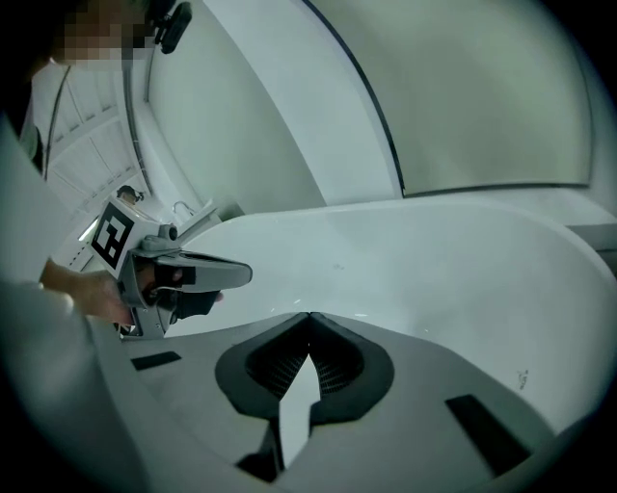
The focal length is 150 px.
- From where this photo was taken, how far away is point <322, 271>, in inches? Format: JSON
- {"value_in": 20.1}
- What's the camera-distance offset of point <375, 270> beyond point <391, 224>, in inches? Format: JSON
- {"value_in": 3.8}
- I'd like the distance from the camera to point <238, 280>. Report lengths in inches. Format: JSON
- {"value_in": 5.9}
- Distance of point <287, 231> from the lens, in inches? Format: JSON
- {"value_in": 20.4}
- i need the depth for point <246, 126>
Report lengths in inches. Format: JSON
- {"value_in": 22.0}
